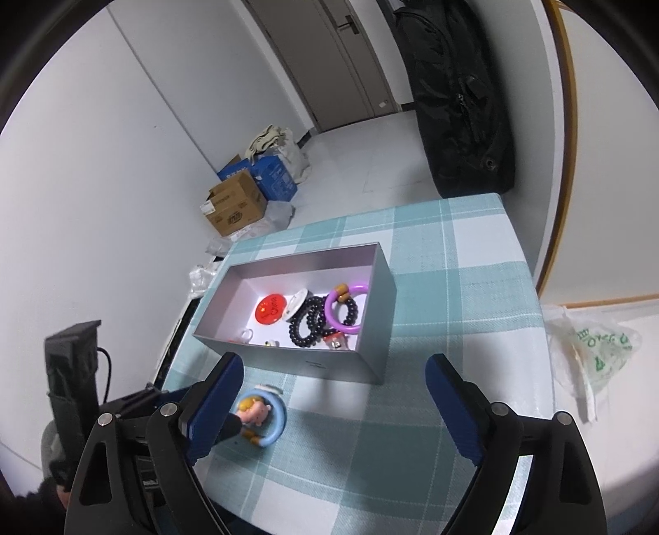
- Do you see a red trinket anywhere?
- Yep.
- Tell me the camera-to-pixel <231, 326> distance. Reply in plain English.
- Pixel <231, 326> is at a depth of 27.6 cm.
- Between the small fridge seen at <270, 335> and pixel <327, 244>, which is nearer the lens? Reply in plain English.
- This photo doesn't show any small fridge.
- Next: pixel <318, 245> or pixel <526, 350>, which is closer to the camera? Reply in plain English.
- In this photo, of pixel <318, 245> and pixel <526, 350>, the one closer to the camera is pixel <526, 350>.
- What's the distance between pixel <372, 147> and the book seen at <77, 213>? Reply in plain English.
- There isn't a book in this view.
